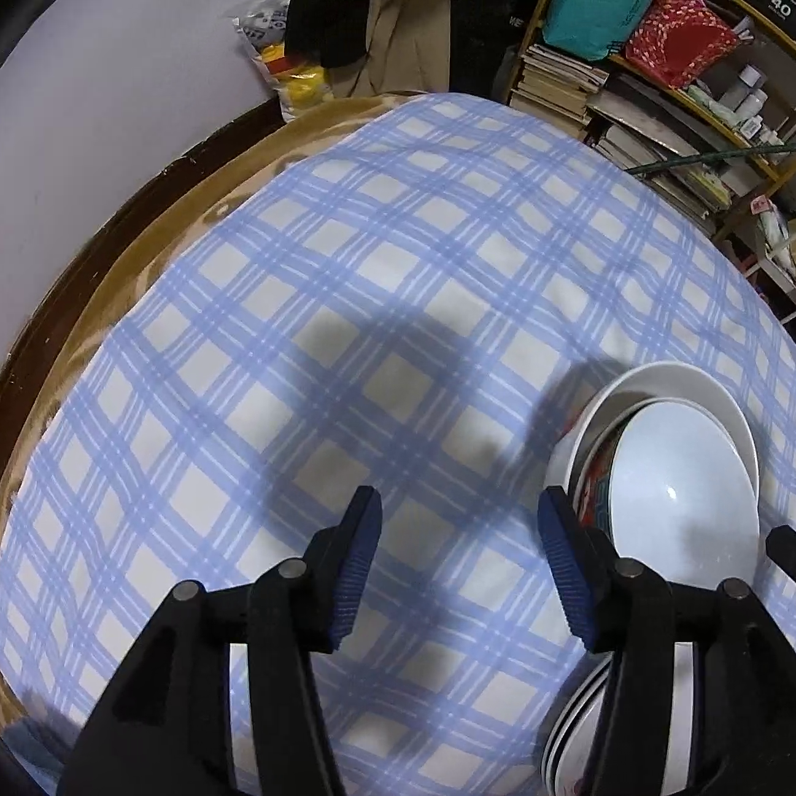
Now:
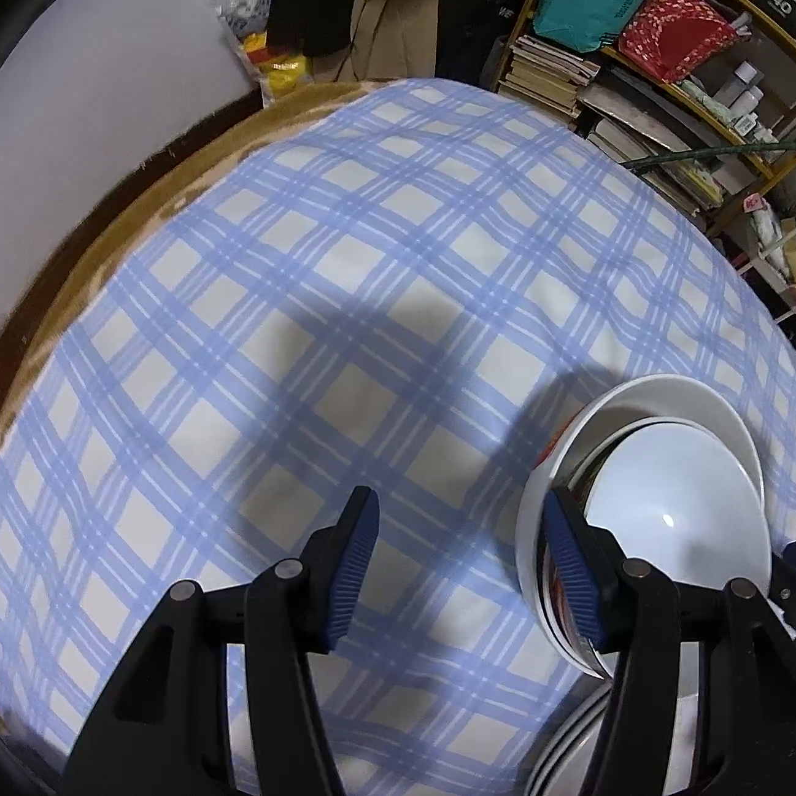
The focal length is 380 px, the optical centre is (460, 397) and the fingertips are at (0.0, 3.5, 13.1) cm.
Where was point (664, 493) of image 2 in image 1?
[667, 465]
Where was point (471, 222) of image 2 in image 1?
[493, 231]
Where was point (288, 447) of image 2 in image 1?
[337, 424]
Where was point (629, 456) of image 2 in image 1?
[634, 431]
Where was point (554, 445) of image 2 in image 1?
[573, 425]
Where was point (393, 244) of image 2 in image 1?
[426, 250]
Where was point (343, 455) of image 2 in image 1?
[387, 430]
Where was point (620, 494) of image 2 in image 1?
[632, 465]
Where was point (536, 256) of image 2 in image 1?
[552, 260]
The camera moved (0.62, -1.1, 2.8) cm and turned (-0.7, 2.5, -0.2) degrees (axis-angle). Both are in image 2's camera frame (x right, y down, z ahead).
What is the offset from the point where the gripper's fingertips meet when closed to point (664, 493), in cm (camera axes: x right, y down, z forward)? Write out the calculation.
Match in image 1: (667, 465)
Lens distortion: too large to triangulate
Depth ≈ 16.1 cm
Right of the camera ≈ 9.9 cm
Down from the camera ≈ 4.6 cm
Offset = (right, down, depth) − fingertips = (9.9, 4.6, 16.1) − (0.0, 3.5, 13.1) = (9.9, 1.1, 3.0) cm
Would closing now pinch that exact spot? no
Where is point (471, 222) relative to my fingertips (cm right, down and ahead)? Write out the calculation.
Match in image 1: (493, 231)
Lens distortion: small
Corrected for the turn = (493, 231) rotated by (0.7, -2.5, 0.2) degrees = (477, 226)
Parallax in x = 477 − 471 = 6 px, too small to triangulate
Depth ≈ 21.5 cm
Right of the camera ≈ 0.6 cm
Down from the camera ≈ -10.7 cm
Offset = (right, down, depth) − fingertips = (0.6, -10.7, 21.5) − (0.0, 3.5, 13.1) = (0.6, -14.2, 8.4) cm
Would closing now pinch that exact spot? no
